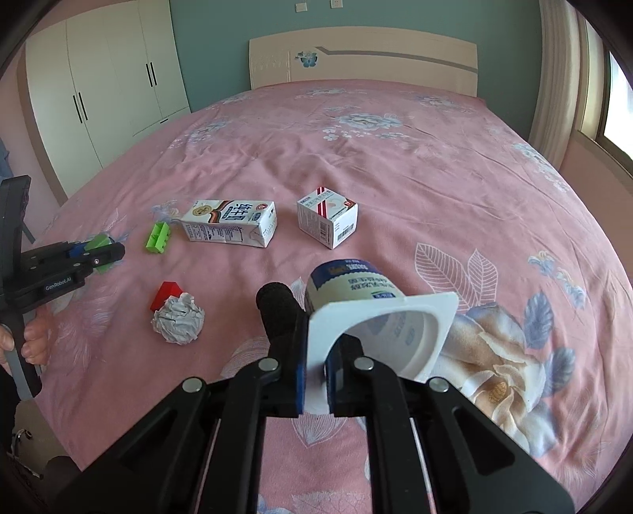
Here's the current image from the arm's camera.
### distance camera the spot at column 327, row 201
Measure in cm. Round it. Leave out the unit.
27

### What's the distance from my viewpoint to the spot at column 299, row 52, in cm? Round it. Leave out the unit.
135

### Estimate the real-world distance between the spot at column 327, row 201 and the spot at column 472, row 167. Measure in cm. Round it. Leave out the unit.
36

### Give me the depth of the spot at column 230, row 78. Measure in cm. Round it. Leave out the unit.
170

